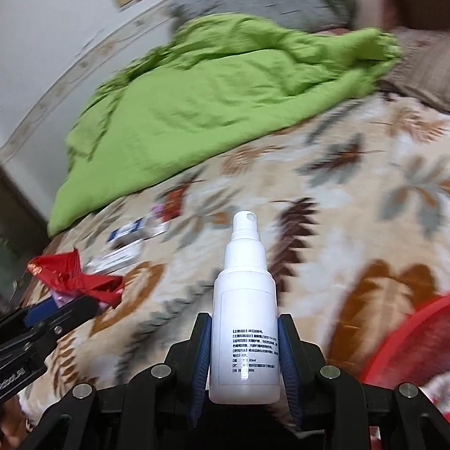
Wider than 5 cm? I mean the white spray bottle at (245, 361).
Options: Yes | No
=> No
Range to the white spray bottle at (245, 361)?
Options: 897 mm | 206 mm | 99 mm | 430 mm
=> 99 mm
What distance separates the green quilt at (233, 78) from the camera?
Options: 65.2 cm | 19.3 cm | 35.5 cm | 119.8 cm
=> 65.2 cm
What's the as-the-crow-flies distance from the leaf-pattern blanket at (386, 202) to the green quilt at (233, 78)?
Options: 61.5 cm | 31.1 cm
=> 61.5 cm
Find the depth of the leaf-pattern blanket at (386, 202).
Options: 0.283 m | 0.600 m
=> 0.283 m
